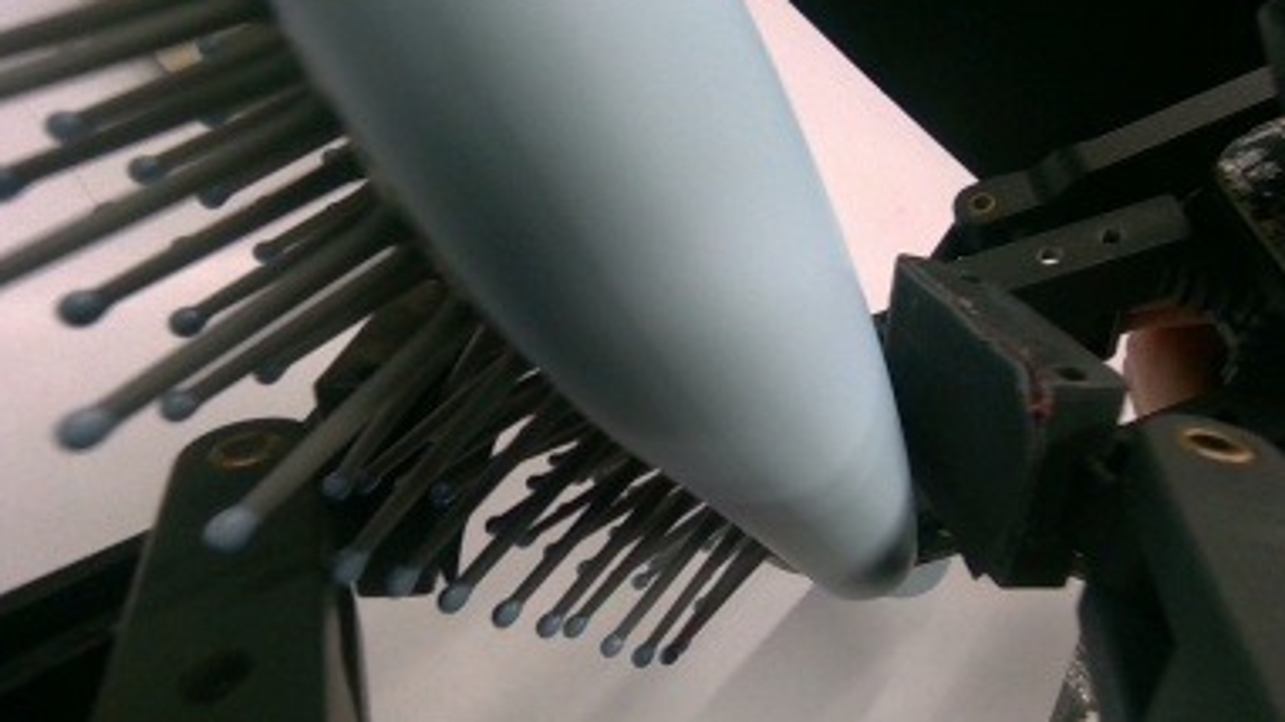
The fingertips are 4.0 inches off the table.
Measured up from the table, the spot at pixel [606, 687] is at 0.0 inches.
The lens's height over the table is 6.8 inches.
